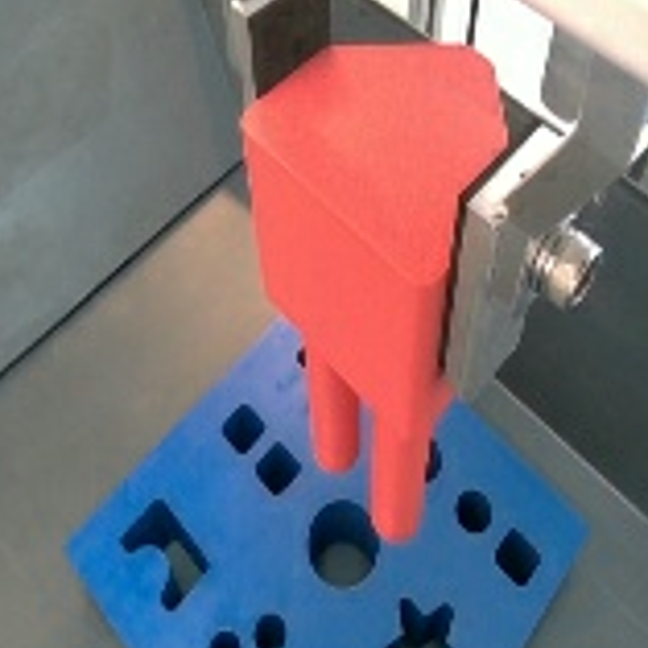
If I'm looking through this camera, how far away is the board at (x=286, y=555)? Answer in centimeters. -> 38.2
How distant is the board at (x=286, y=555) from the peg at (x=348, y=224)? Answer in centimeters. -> 28.7
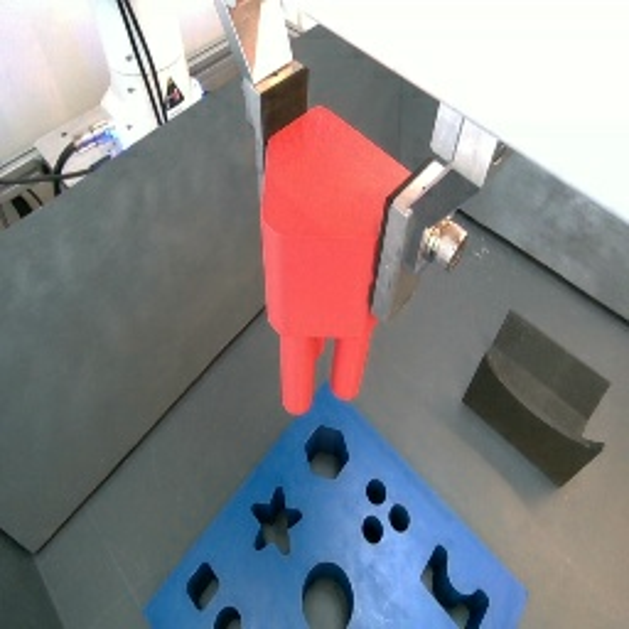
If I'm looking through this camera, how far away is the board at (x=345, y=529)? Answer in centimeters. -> 34.4
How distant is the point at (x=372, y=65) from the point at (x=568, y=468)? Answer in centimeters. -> 50.1
